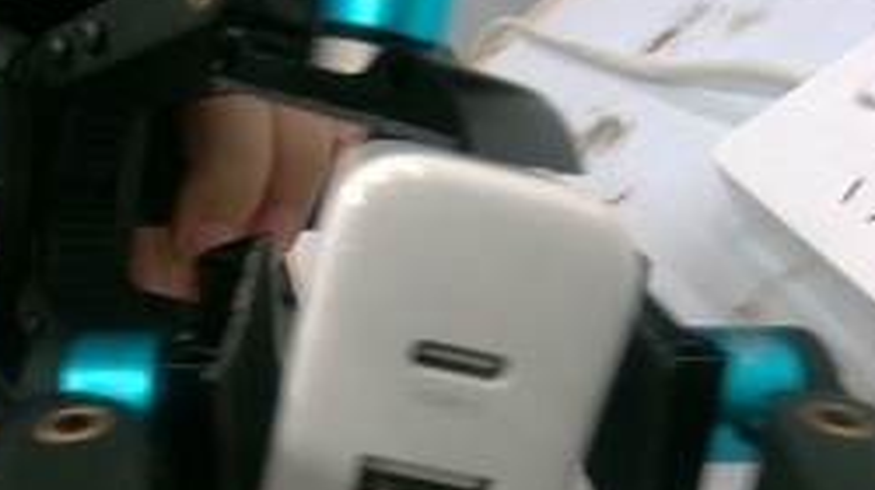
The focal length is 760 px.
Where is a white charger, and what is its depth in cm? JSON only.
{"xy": [463, 323], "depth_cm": 7.7}
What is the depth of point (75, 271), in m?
0.141
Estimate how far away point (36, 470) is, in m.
0.064
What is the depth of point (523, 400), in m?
0.079
